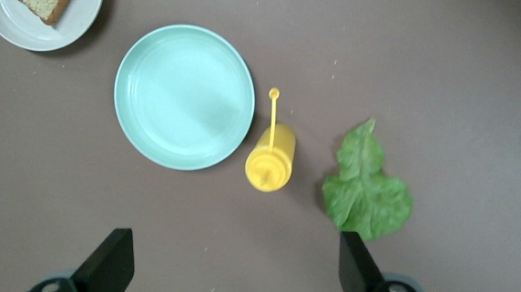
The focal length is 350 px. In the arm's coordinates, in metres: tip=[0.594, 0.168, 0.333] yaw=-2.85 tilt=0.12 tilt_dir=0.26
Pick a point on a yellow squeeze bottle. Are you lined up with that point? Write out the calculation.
Yellow squeeze bottle: pixel (270, 163)
Going straight down, the gripper lands at: (273, 145)
Gap right in the picture ~ -0.002 m
Gap up in the picture ~ -0.013 m
Picture right, in the arm's axes = (cos(yaw), sin(yaw)) = (cos(-2.85), sin(-2.85)) = (-0.958, -0.287)
Picture up, in the arm's axes = (-sin(yaw), cos(yaw)) = (0.287, -0.958)
Move = gap right * picture right + gap up * picture up = -0.002 * (-0.958, -0.287) + (-0.013) * (0.287, -0.958) = (-0.002, 0.013) m
Target = tip + move = (0.594, 0.168) + (-0.002, 0.013) = (0.592, 0.181) m
Distance to move = sqrt((-0.002)**2 + 0.013**2) = 0.013 m
Lined up (within 0.02 m)? 0.013 < 0.02, so yes
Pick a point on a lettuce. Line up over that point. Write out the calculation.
Lettuce: pixel (368, 202)
Going straight down, the gripper lands at: (273, 145)
Gap right in the picture ~ 0.120 m
Gap up in the picture ~ -0.104 m
Picture right, in the arm's axes = (cos(yaw), sin(yaw)) = (cos(-2.85), sin(-2.85)) = (-0.958, -0.287)
Picture up, in the arm's axes = (-sin(yaw), cos(yaw)) = (0.287, -0.958)
Move = gap right * picture right + gap up * picture up = 0.120 * (-0.958, -0.287) + (-0.104) * (0.287, -0.958) = (-0.145, 0.065) m
Target = tip + move = (0.594, 0.168) + (-0.145, 0.065) = (0.449, 0.233) m
Distance to move = sqrt((-0.145)**2 + 0.065**2) = 0.159 m
Lined up before moving (within 0.02 m)? 0.159 >= 0.02, so no
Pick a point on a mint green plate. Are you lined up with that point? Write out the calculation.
Mint green plate: pixel (184, 90)
Going straight down, the gripper lands at: (273, 145)
Gap right in the picture ~ -0.135 m
Gap up in the picture ~ 0.052 m
Picture right, in the arm's axes = (cos(yaw), sin(yaw)) = (cos(-2.85), sin(-2.85)) = (-0.958, -0.287)
Picture up, in the arm's axes = (-sin(yaw), cos(yaw)) = (0.287, -0.958)
Move = gap right * picture right + gap up * picture up = -0.135 * (-0.958, -0.287) + 0.052 * (0.287, -0.958) = (0.144, -0.011) m
Target = tip + move = (0.594, 0.168) + (0.144, -0.011) = (0.738, 0.157) m
Distance to move = sqrt(0.144**2 + (-0.011)**2) = 0.144 m
Lined up (within 0.02 m)? 0.144 >= 0.02, so no
